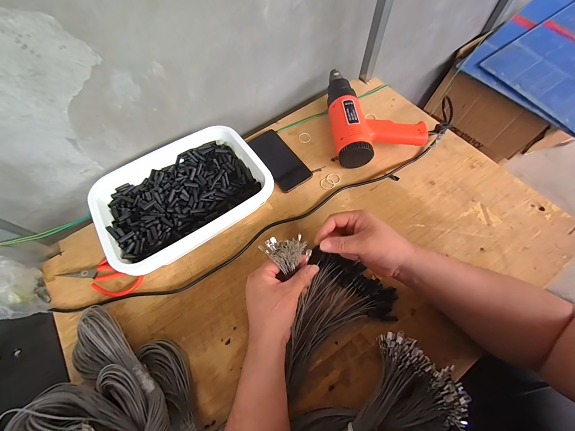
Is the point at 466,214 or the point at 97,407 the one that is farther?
the point at 466,214

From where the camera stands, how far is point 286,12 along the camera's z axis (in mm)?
505

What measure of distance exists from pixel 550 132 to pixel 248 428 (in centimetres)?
140.7

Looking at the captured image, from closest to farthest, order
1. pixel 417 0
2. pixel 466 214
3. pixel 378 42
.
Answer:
pixel 466 214 < pixel 378 42 < pixel 417 0

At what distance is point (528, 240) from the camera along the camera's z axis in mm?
454

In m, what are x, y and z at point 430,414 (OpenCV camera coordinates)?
(0.195, 0.271, 0.332)

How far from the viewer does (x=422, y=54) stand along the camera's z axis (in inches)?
37.06

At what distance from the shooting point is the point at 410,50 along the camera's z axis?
2.857 feet

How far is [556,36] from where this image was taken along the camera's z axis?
3.523 ft

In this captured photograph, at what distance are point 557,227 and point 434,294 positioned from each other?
1.065 ft

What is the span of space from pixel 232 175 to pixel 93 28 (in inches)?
11.34

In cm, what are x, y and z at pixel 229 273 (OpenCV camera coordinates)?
(-10.8, 10.6, 45.0)

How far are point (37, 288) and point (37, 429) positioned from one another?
254mm

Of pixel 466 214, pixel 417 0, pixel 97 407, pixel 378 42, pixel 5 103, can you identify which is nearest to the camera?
pixel 97 407

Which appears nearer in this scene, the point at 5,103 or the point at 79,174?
the point at 5,103

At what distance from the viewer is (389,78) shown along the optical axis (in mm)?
888

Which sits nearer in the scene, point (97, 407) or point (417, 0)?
point (97, 407)

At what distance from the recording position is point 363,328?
40.3 centimetres

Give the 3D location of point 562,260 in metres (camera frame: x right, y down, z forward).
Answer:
(0.482, 0.078, 0.428)

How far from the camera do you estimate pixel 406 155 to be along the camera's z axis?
0.553 metres

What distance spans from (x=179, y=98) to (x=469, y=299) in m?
0.607

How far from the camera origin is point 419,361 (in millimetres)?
343

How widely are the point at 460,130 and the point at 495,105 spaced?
16.0cm
